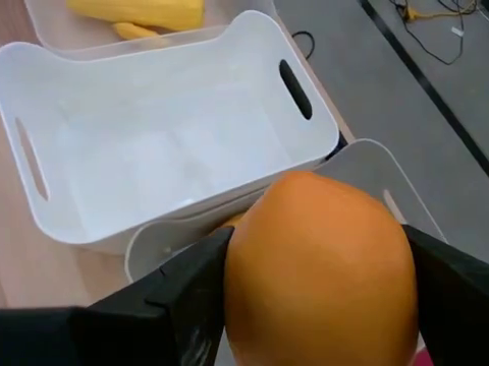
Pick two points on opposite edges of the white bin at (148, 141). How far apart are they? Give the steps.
Physical span ≈ 20.1 cm
Edges: (16, 163), (305, 69)
Span in the image = √((305 − 16)² + (163 − 69)²) = 304 px
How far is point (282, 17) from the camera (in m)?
1.662
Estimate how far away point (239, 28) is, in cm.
27.8
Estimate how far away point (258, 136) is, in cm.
31.6
